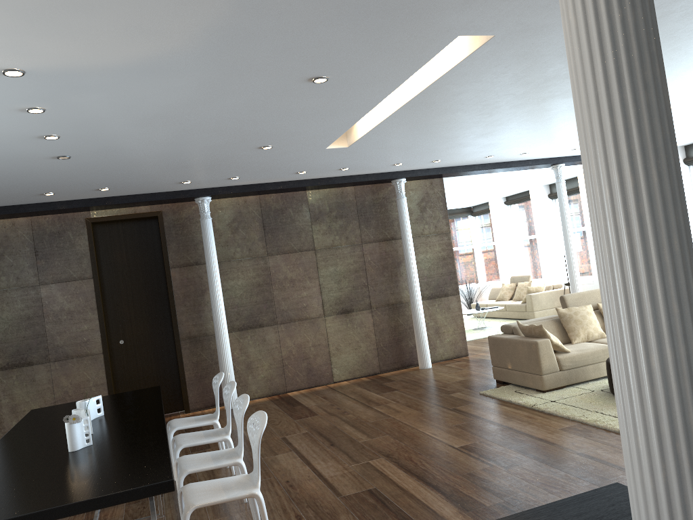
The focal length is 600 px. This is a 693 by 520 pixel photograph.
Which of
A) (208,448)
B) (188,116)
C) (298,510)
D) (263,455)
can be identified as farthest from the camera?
(208,448)

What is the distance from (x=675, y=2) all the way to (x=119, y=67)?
3429 millimetres

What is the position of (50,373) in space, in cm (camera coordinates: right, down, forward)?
(-381, 146, 773)

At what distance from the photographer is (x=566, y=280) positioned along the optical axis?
557 inches

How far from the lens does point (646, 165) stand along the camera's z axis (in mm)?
1055

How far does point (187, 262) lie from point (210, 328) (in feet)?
3.20

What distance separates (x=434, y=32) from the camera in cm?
367

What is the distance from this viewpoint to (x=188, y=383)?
8.26 meters

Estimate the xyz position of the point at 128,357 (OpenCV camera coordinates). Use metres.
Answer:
(-3.00, 1.34, 8.26)

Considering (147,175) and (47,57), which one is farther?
(147,175)

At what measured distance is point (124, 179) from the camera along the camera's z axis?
673 centimetres

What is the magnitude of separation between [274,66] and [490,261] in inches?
564

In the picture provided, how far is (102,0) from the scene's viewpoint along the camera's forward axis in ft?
8.93

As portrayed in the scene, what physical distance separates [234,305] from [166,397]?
5.19 ft

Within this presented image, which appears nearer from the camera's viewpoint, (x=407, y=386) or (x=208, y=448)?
(x=208, y=448)

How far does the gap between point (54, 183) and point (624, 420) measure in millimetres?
6526

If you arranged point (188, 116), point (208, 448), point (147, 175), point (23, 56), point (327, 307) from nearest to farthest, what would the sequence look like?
point (23, 56) < point (188, 116) < point (208, 448) < point (147, 175) < point (327, 307)

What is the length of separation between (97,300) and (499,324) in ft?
27.3

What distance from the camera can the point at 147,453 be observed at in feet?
11.5

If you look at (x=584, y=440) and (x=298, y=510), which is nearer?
(x=298, y=510)

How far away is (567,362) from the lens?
6577 millimetres

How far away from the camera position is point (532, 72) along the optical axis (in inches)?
190

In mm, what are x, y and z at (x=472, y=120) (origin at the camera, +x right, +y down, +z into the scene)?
(1313, -1455, 6279)
